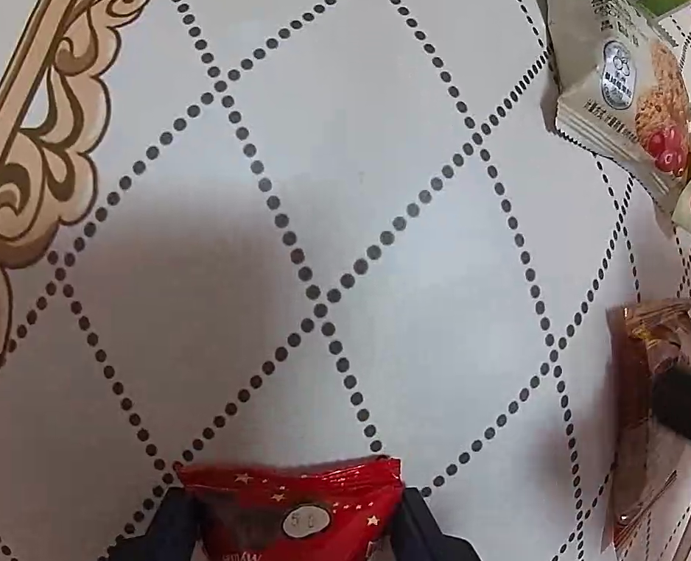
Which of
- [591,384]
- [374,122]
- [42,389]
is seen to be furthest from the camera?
[591,384]

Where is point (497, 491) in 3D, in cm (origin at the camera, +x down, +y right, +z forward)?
(5.7, 4.5, 11.4)

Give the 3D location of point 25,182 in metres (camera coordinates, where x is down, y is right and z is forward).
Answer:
(-0.028, -0.074, 0.087)

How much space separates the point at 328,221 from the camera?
0.10m

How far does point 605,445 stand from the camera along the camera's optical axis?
0.429ft

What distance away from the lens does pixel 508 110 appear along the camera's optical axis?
120 mm

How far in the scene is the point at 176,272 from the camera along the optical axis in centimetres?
9.4

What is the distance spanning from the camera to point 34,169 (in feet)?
0.29

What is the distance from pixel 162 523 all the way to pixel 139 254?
59mm

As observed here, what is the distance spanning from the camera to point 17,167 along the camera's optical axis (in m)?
0.09

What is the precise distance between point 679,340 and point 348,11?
0.15m

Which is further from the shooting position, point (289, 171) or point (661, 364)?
point (661, 364)

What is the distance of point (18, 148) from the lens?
87 mm

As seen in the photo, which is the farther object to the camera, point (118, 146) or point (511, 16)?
point (511, 16)

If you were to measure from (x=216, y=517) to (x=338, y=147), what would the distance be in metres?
0.09

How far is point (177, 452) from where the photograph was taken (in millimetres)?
92

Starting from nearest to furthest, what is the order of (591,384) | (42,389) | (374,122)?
1. (42,389)
2. (374,122)
3. (591,384)

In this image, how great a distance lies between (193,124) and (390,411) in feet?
0.27

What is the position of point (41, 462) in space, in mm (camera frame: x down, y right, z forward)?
(40, -71, 83)

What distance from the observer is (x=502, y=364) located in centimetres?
11.4

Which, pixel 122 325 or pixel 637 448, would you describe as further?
pixel 637 448

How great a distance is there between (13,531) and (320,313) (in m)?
0.10

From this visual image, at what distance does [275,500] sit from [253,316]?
0.04 metres
